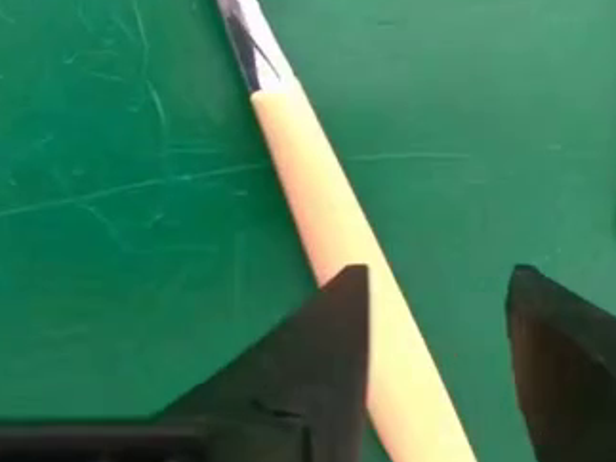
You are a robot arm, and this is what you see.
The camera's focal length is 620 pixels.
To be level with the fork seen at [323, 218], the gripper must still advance 1 cm.
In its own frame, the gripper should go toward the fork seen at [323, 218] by 2 cm left and 1 cm up.
